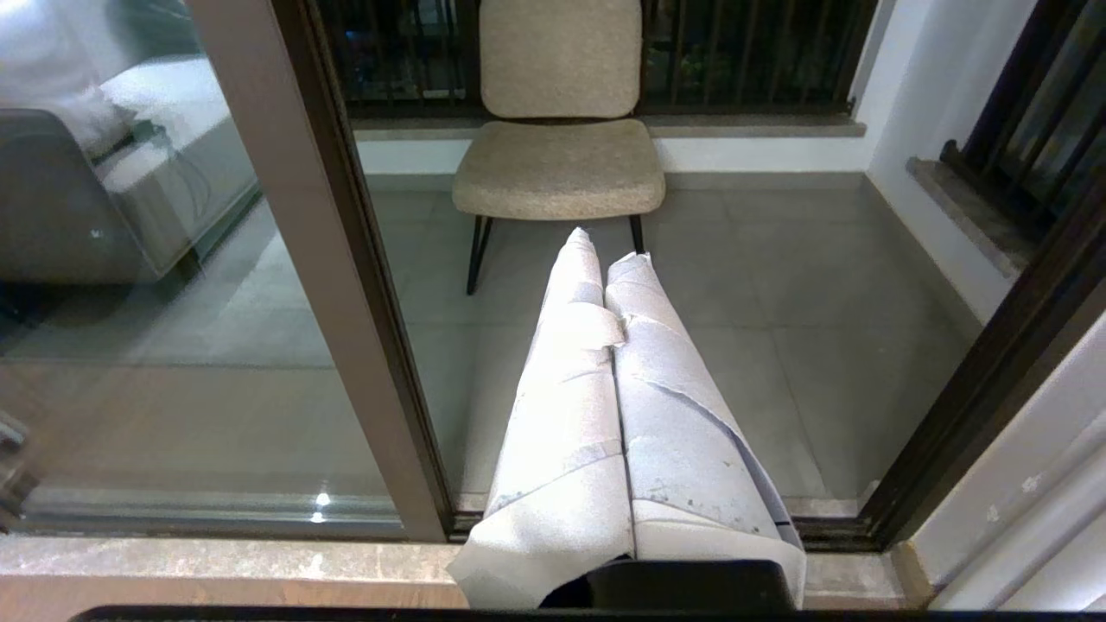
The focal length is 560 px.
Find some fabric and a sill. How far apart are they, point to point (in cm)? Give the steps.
Fabric: pixel (539, 171), depth ≈ 168.6 cm
Sill: pixel (981, 221), depth ≈ 154.4 cm
Difference in the image plane ≈ 125.9 cm
Depth difference = 168.6 − 154.4 = 14.2 cm
Straight-line distance = √(difference in the image plane² + depth difference²) = √(125.9² + 14.2²) = 126.7 cm
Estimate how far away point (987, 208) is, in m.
1.577
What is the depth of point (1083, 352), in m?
0.683
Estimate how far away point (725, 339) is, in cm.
169.3
